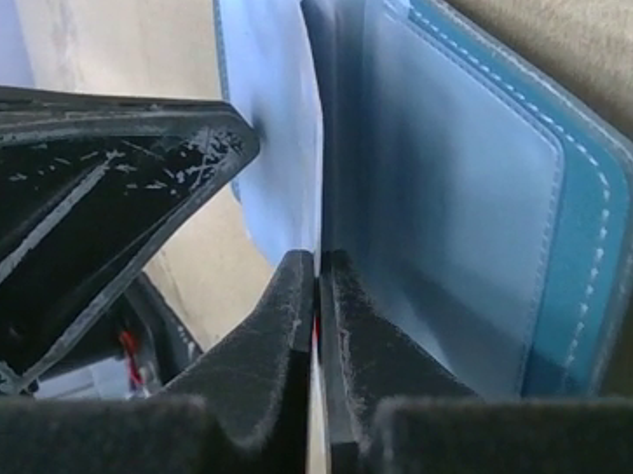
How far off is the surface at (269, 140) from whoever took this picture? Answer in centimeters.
18.8 centimeters
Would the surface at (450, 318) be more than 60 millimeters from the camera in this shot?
yep
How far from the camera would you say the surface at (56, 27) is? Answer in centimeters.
48.4 centimeters
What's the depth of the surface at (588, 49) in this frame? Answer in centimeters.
10.7 centimeters
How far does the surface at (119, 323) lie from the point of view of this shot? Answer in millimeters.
490 millimeters
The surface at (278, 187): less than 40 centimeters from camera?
yep
